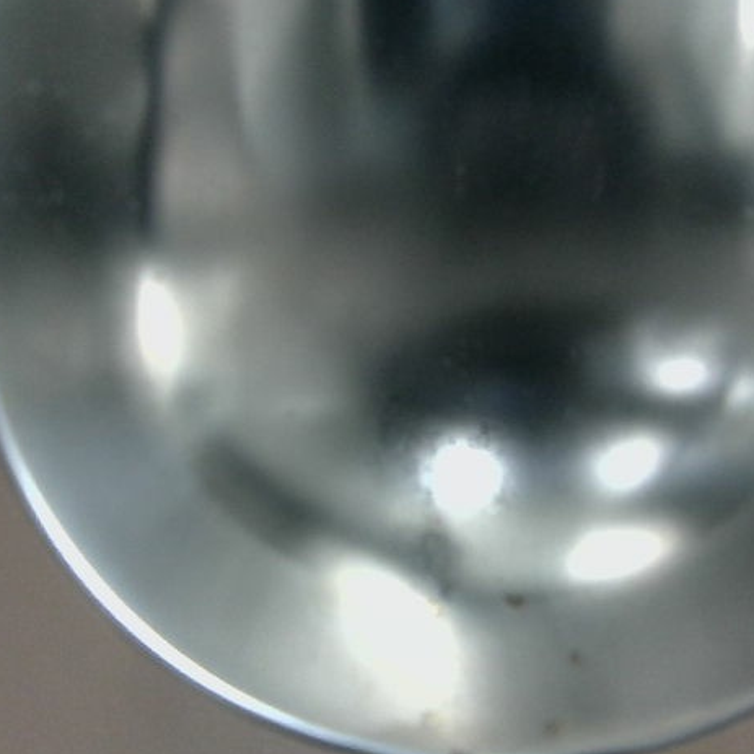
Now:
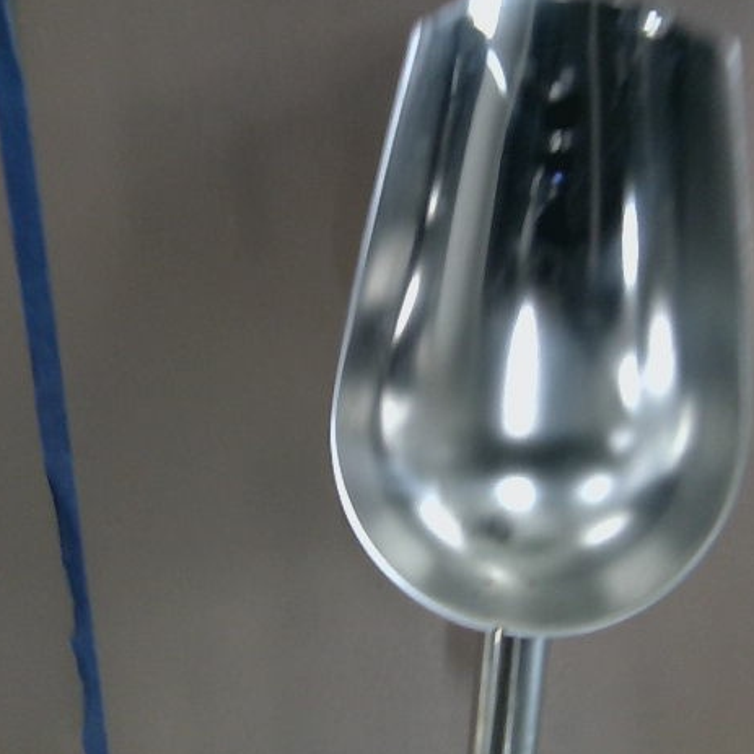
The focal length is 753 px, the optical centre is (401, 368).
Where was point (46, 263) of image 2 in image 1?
out of view
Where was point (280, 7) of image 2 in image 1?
out of view
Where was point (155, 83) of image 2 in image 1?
out of view
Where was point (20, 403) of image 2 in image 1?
out of view
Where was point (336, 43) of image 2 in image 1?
out of view
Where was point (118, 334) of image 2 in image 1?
out of view
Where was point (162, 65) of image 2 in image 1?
out of view
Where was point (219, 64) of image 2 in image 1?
out of view
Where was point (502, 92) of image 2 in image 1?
out of view
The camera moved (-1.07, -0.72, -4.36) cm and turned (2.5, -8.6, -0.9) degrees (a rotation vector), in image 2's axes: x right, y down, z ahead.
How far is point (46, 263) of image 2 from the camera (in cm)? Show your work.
In image 1: out of view, so can't triangulate
Depth ≈ 22.1 cm
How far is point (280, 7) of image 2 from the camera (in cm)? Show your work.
In image 1: out of view, so can't triangulate
Depth ≈ 19.1 cm
